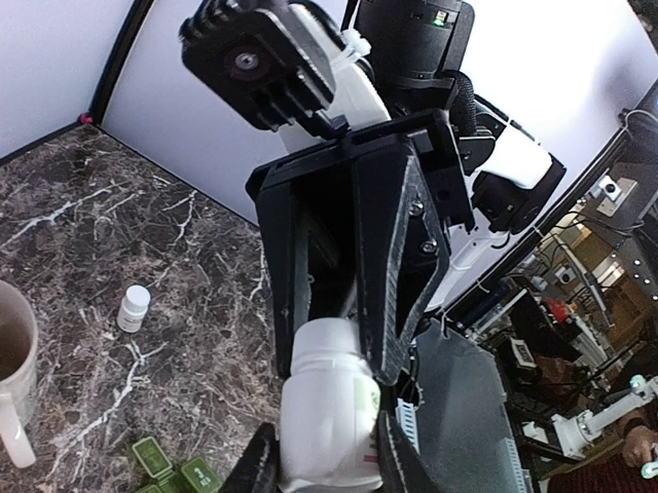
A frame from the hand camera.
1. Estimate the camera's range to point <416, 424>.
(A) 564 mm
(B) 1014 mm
A
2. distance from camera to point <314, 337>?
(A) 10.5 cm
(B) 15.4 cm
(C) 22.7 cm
A
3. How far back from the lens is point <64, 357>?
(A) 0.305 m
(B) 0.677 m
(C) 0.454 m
A
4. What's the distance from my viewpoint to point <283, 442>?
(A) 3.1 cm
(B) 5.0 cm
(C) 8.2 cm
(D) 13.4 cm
C
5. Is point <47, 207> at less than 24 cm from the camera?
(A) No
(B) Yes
A
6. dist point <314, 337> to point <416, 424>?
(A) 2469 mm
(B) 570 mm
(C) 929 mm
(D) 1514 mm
B
